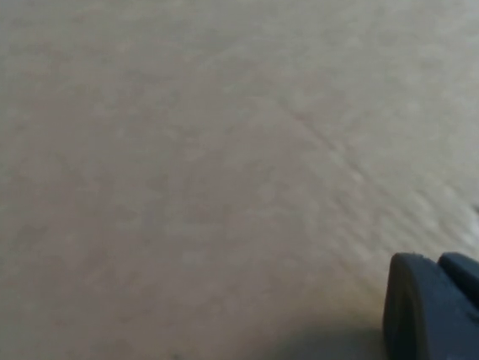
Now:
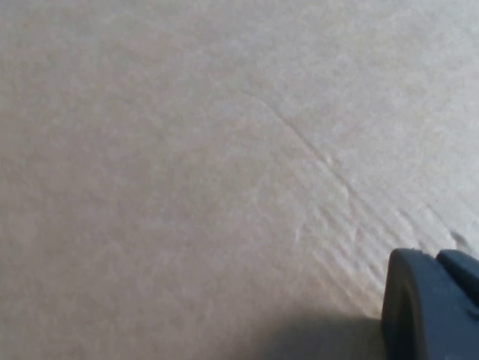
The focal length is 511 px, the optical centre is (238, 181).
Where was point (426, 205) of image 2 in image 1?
[443, 181]
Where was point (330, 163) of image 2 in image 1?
[342, 152]
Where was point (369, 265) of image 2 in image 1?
[384, 247]
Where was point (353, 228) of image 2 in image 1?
[368, 213]
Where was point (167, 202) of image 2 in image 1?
[187, 207]
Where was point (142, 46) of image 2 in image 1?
[155, 63]
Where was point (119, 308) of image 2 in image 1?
[150, 308]
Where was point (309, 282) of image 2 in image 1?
[326, 269]
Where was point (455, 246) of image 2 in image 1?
[476, 219]
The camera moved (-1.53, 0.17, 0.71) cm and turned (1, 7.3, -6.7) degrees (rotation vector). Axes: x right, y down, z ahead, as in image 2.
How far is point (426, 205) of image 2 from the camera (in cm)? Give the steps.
In image 1: (443, 181)
Lens distortion: small
Corrected for the turn = (443, 181) rotated by (-1, -7.3, 6.7) degrees = (369, 209)
Shift in x = 369 − 426 = -57 px
Pixels from centre = 369 − 238 = 131 px
Depth = (focal length × move right − pixels from centre × move ahead) / shift = (511 × (-1.53) − 131 × 0.71) / (-57) = (-781.83 − 93.01) / (-57) = -874.84 / (-57) = 15.3 cm
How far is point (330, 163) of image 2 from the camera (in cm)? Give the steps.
In image 1: (342, 152)
Lens distortion: small
Corrected for the turn = (342, 152) rotated by (-1, -7.3, 6.7) degrees = (278, 170)
Shift in x = 278 − 330 = -52 px
Pixels from centre = 278 − 238 = 40 px
Depth = (focal length × move right − pixels from centre × move ahead) / shift = (511 × (-1.53) − 40 × 0.71) / (-52) = (-781.83 − 28.4) / (-52) = -810.23 / (-52) = 15.6 cm
